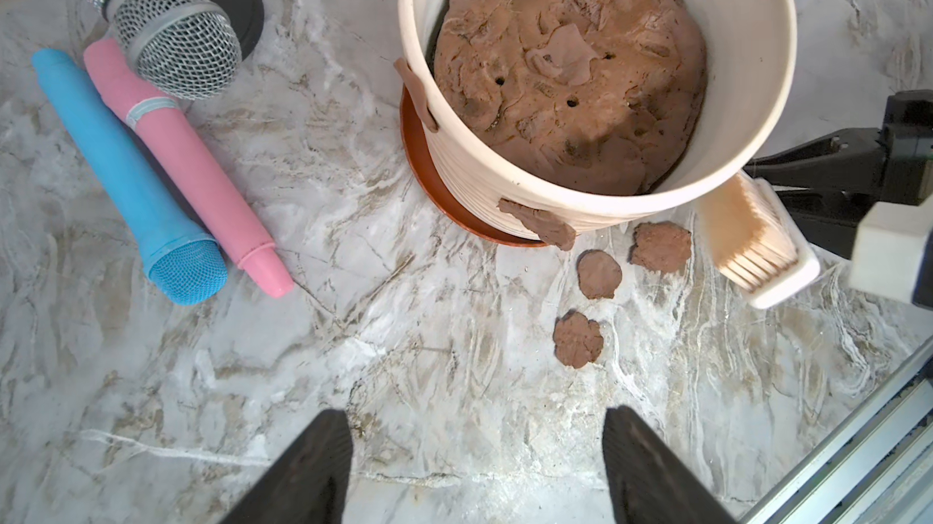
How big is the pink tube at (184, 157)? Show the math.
True size ≈ 23.3 cm
Opposite edges: (93, 43), (290, 288)
Size in the image = √((290 - 93)² + (288 - 43)²) = 314 px
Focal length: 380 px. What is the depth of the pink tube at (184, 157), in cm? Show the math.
Distance from the camera = focal length × true size / size in the image = 380 × 23.3 / 314 = 28.2 cm
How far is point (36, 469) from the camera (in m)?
0.289
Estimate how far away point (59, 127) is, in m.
0.327
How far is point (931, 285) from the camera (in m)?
0.156
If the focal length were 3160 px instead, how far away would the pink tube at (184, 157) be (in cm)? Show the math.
Distance from the camera = focal length × true size / size in the image = 3160 × 23.3 / 314 = 234.5 cm
